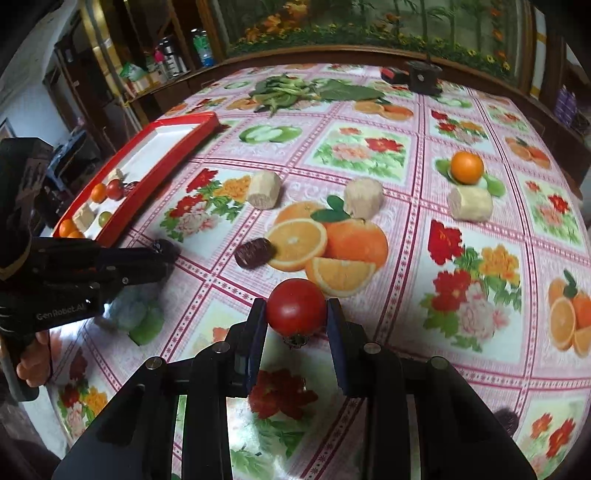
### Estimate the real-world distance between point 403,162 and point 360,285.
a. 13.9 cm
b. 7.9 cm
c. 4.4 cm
a

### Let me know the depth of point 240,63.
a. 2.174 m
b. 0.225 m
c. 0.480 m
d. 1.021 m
d

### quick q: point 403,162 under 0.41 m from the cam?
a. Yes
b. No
a

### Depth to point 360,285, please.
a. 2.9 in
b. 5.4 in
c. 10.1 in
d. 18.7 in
b

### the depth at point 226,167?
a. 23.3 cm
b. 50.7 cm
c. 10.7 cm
a

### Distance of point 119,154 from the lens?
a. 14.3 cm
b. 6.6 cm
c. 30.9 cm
c

